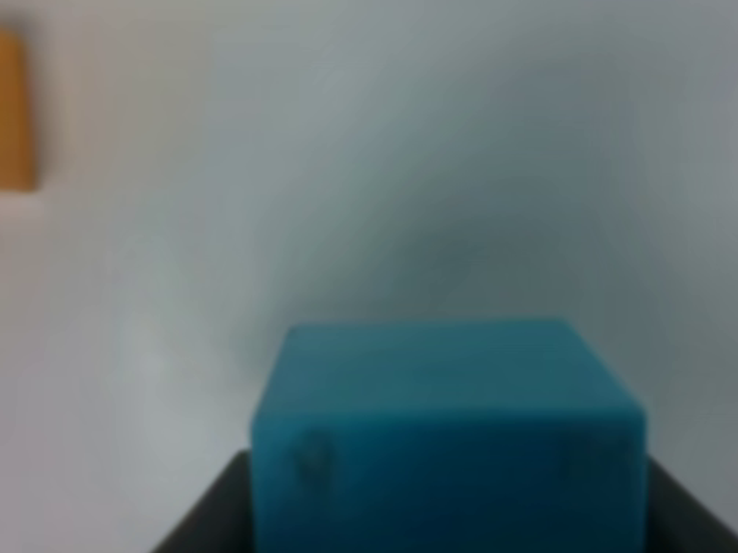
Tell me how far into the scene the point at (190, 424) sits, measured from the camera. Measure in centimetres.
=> approximately 23 cm
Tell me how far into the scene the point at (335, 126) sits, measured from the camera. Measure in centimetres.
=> approximately 23 cm
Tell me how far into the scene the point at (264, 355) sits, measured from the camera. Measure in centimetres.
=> approximately 23 cm
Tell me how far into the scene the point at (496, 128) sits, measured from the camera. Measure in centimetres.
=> approximately 23 cm
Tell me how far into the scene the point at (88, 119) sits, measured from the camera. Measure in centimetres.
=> approximately 23 cm
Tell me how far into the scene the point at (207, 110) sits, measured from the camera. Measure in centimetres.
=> approximately 23 cm
